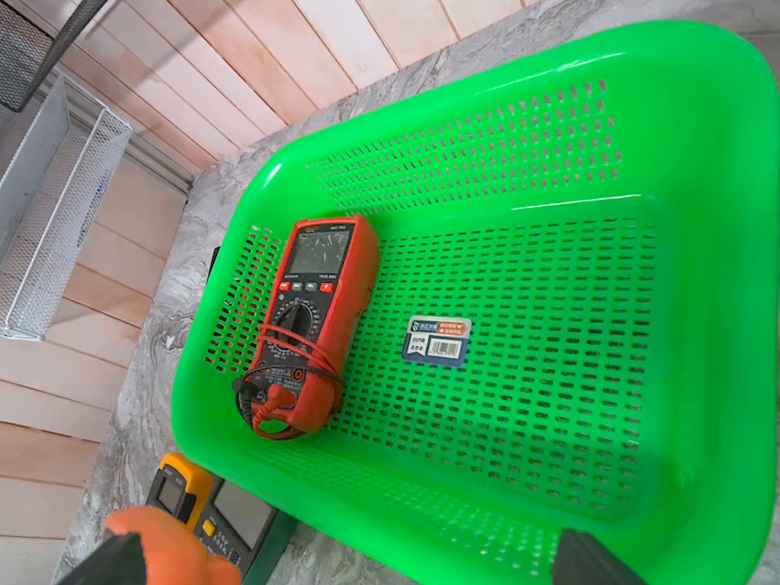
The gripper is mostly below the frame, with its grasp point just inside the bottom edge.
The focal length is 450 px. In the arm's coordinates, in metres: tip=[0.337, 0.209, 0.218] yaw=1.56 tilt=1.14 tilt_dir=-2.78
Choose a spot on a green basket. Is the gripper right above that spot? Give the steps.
Green basket: at (561, 189)
Going straight down, the gripper lands at: (541, 578)
Offset right in the image ≈ 0.038 m
Offset up in the image ≈ 0.221 m
Image right, in the arm's axes = (cos(yaw), sin(yaw)) = (cos(1.56), sin(1.56)) = (0.011, 1.000)
Image up, in the arm's axes = (-sin(yaw), cos(yaw)) = (-1.000, 0.011)
Move = offset right × image right + offset up × image up = 0.038 × (0.011, 1.000) + 0.221 × (-1.000, 0.011) = (-0.221, 0.040) m
New position = tip + move = (0.337, 0.209) + (-0.221, 0.040) = (0.116, 0.249) m
Length of the move = √((-0.221)² + 0.040²) = 0.225 m
Lined up (within 0.02 m)? 0.225 ≥ 0.02, so no
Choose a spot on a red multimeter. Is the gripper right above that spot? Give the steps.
Red multimeter: at (287, 388)
Going straight down, the gripper lands at: (541, 578)
Offset right in the image ≈ -0.178 m
Offset up in the image ≈ 0.123 m
Image right, in the arm's axes = (cos(yaw), sin(yaw)) = (cos(1.56), sin(1.56)) = (0.011, 1.000)
Image up, in the arm's axes = (-sin(yaw), cos(yaw)) = (-1.000, 0.011)
Move = offset right × image right + offset up × image up = -0.178 × (0.011, 1.000) + 0.123 × (-1.000, 0.011) = (-0.125, -0.177) m
New position = tip + move = (0.337, 0.209) + (-0.125, -0.177) = (0.212, 0.032) m
Length of the move = √((-0.125)² + (-0.177)²) = 0.217 m
Lined up (within 0.02 m)? 0.217 ≥ 0.02, so no
